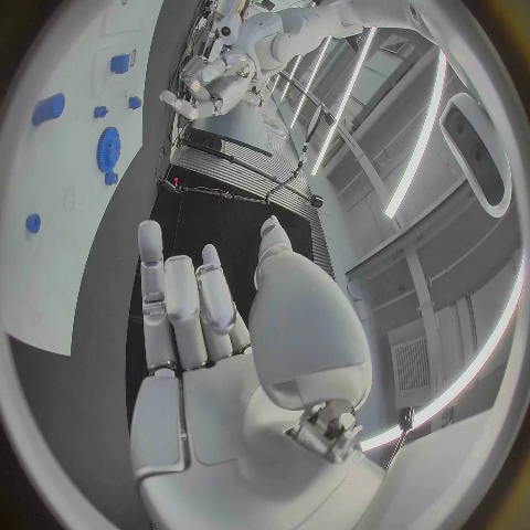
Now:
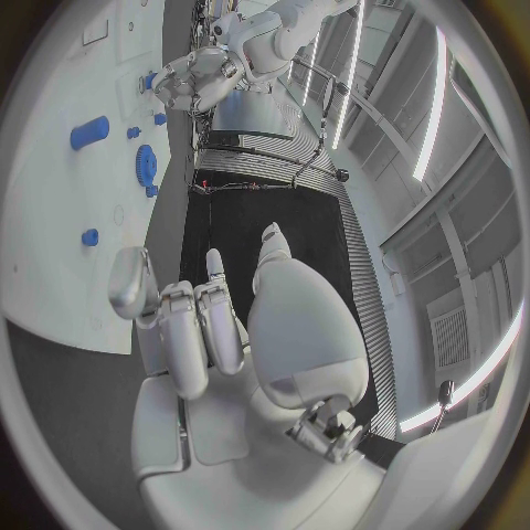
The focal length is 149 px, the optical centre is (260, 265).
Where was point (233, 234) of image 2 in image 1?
[199, 240]
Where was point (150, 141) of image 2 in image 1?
[118, 125]
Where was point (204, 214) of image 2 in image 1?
[173, 213]
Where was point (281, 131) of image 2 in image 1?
[263, 146]
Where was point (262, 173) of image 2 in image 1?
[237, 183]
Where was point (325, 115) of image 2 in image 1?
[308, 140]
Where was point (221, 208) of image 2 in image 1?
[191, 210]
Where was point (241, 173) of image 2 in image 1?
[216, 179]
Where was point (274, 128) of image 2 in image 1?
[257, 142]
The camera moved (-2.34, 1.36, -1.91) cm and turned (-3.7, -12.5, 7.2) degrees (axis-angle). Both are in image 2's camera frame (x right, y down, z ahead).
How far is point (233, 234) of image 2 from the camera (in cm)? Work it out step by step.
Match in image 1: (199, 240)
Lens distortion: too large to triangulate
Depth by eye ≈ 100.3 cm
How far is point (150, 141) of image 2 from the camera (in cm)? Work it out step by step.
Match in image 1: (118, 125)
Lens distortion: too large to triangulate
Depth by eye ≈ 21.1 cm
